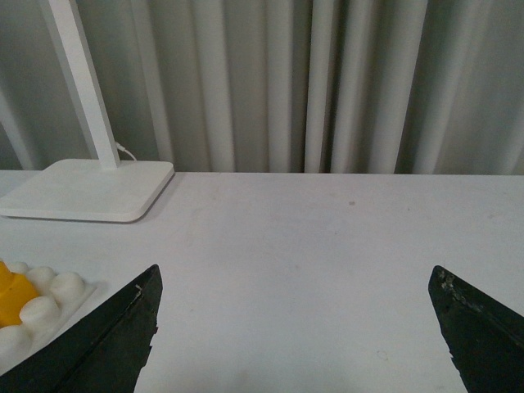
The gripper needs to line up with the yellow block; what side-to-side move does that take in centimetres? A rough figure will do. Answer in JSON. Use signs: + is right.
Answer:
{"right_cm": -21}
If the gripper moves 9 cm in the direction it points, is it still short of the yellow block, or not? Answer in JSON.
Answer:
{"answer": true}
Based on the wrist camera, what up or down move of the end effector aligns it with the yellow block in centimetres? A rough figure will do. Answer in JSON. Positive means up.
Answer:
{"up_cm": -13}
